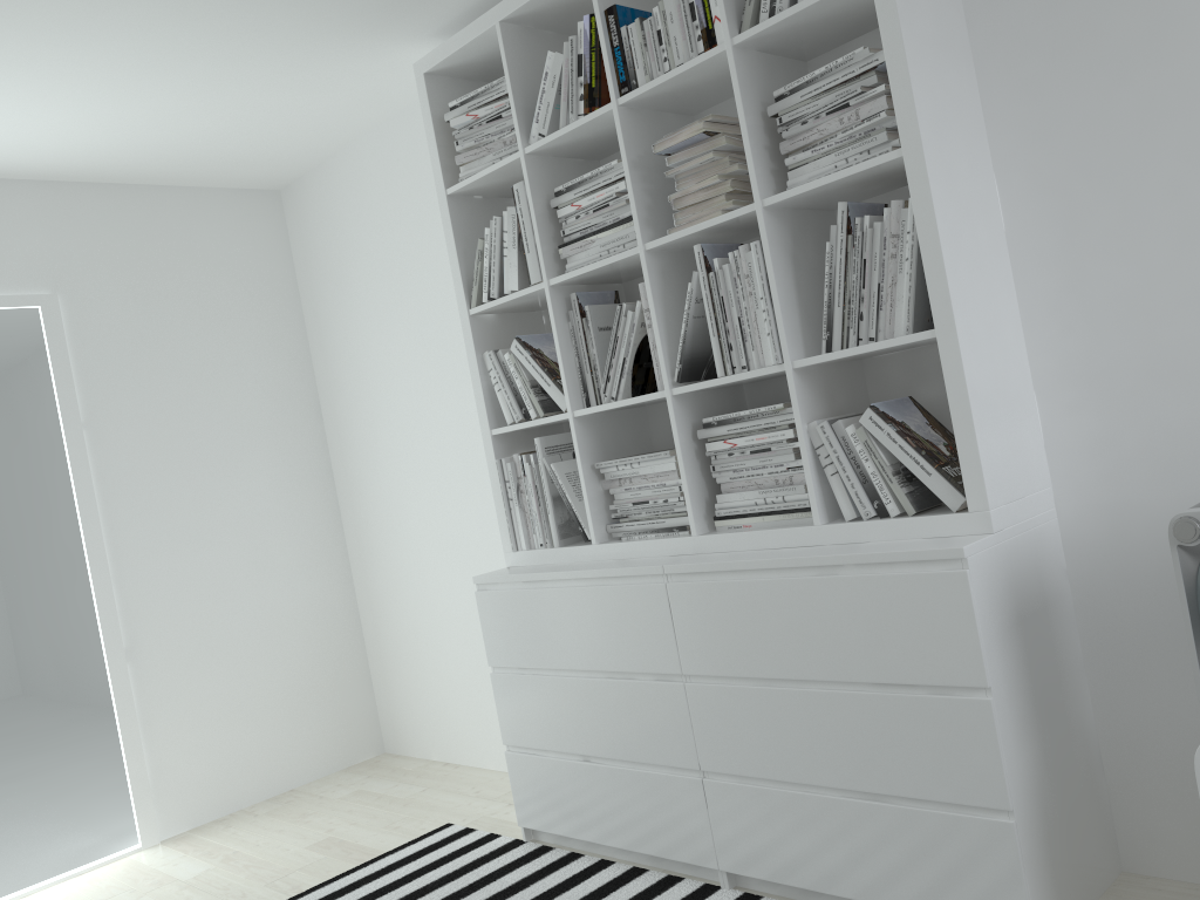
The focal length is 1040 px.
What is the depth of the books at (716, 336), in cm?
260.9
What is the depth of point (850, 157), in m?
2.329
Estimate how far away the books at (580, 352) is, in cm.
300.2
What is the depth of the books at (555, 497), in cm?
313.5
